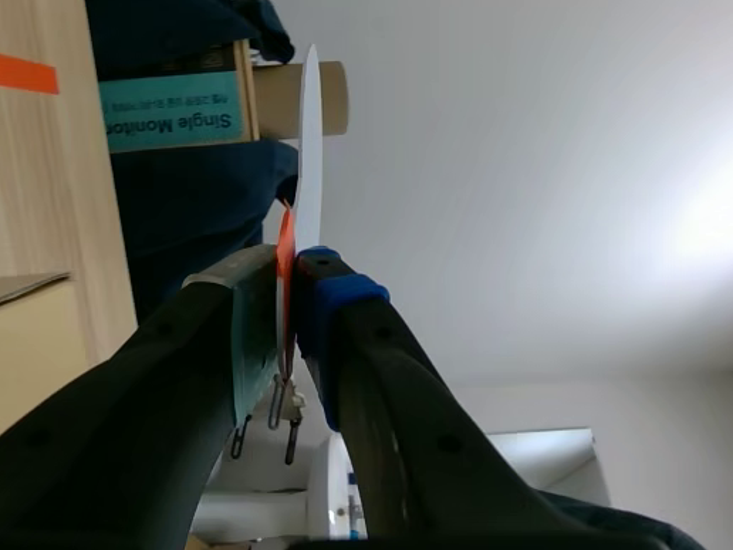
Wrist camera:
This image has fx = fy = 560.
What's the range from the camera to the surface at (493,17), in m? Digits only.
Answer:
1.011
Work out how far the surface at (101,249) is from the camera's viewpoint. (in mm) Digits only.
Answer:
432
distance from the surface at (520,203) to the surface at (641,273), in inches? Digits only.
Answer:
23.3
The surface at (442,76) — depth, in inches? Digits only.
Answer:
43.8
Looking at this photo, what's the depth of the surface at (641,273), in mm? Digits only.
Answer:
1781
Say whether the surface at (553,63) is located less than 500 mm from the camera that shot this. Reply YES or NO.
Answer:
NO
